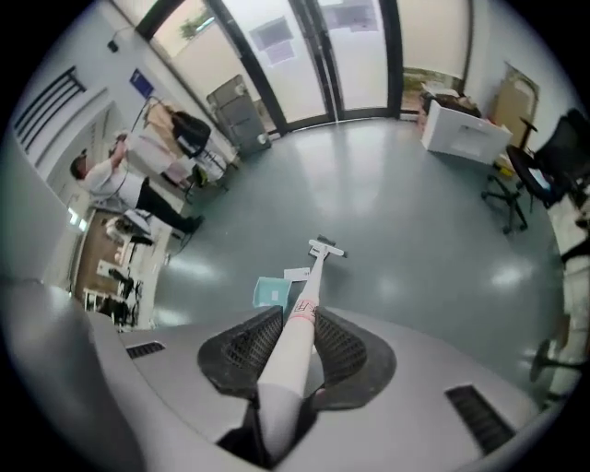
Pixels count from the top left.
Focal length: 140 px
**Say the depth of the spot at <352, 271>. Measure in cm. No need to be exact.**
92 centimetres

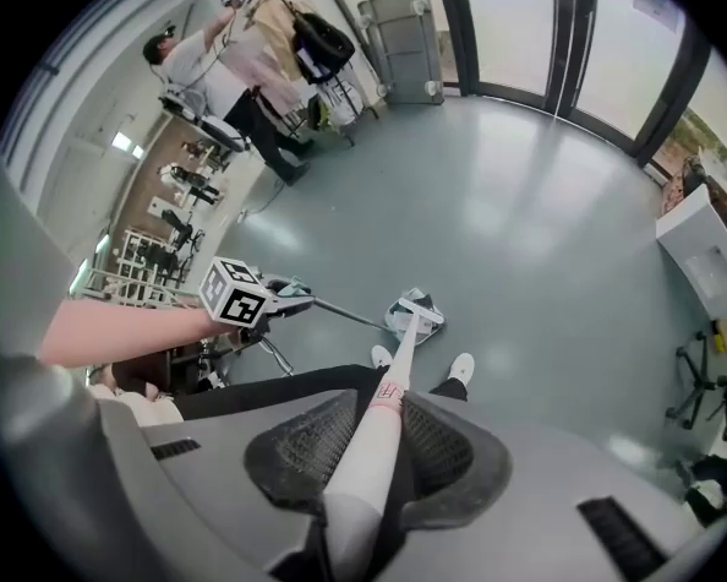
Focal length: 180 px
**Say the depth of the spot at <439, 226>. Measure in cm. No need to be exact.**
100 centimetres

